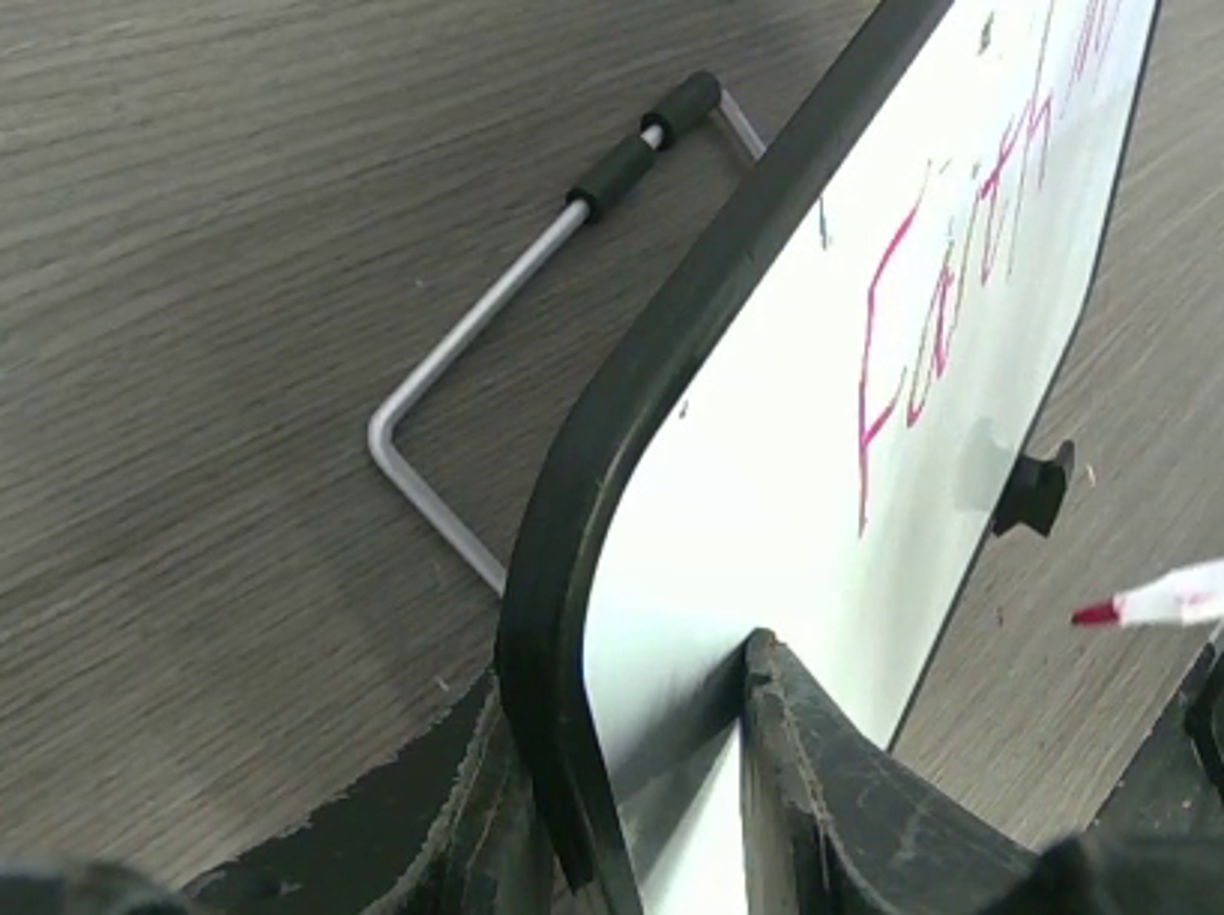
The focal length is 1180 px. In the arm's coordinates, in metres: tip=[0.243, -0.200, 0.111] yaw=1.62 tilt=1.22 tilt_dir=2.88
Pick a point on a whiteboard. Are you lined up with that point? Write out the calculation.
Whiteboard: pixel (782, 461)
Where the gripper would land, going straight down: (316, 707)
Gap right in the image ≈ -0.001 m
Gap up in the image ≈ 0.021 m
Image right, in the arm's axes = (cos(yaw), sin(yaw)) = (cos(1.62), sin(1.62)) = (-0.049, 0.999)
Image up, in the arm's axes = (-sin(yaw), cos(yaw)) = (-0.999, -0.049)
Move = gap right × image right + gap up × image up = -0.001 × (-0.049, 0.999) + 0.021 × (-0.999, -0.049) = (-0.021, -0.002) m
New position = tip + move = (0.243, -0.200) + (-0.021, -0.002) = (0.222, -0.202) m
Distance to move = √((-0.021)² + (-0.002)²) = 0.021 m
Lined up (within 0.02 m)? 0.021 ≥ 0.02, so no
